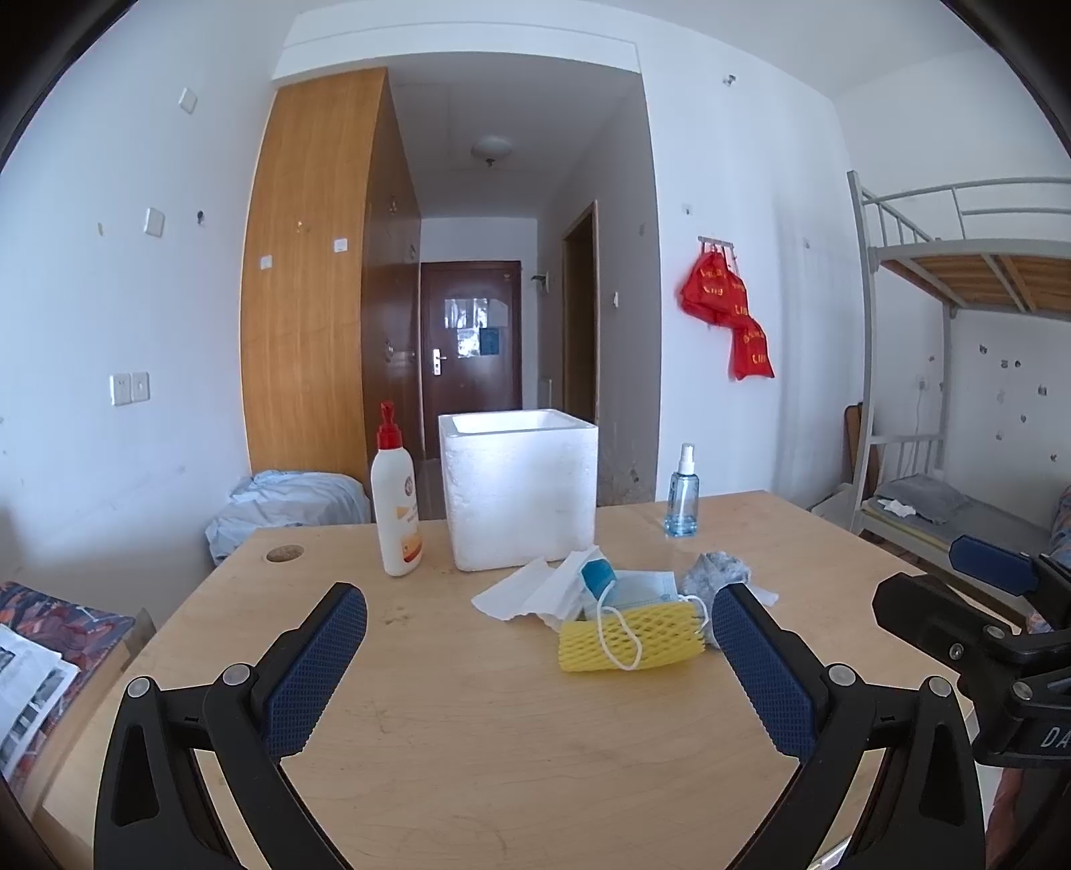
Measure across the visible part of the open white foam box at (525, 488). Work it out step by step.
Physical span ≈ 17.3 cm
Edge pixels: (444, 493), (596, 484)
Span in the image = sqrt((596 - 444)^2 + (493 - 484)^2) = 152 px
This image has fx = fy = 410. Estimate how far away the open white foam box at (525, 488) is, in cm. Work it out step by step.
Distance = focal length * physical span / span in the image = 410 * 17.3 / 152 = 46.7 cm
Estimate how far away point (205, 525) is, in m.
1.127
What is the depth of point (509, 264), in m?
3.871
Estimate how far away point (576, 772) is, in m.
0.202
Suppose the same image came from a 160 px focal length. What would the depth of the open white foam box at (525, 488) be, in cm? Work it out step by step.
Distance = focal length * physical span / span in the image = 160 * 17.3 / 152 = 18.2 cm
